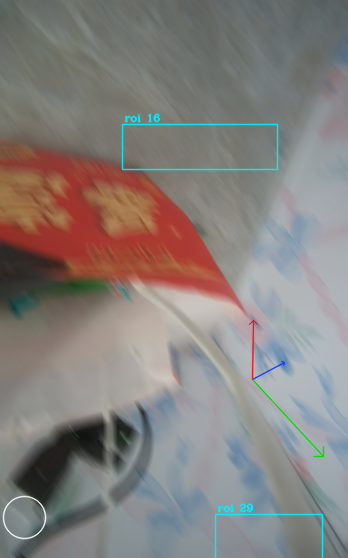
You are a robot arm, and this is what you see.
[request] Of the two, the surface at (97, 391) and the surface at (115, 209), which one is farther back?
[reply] The surface at (97, 391)
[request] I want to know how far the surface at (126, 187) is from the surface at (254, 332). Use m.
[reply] 0.558 m
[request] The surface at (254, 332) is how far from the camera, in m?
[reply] 0.589 m
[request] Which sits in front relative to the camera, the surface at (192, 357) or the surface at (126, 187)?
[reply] The surface at (126, 187)
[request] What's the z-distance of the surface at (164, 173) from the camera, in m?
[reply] 0.317 m
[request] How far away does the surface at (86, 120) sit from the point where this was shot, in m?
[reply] 0.246 m
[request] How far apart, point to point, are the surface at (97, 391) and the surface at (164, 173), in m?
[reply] 0.310 m
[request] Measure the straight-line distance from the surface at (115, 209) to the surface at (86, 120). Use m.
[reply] 0.197 m
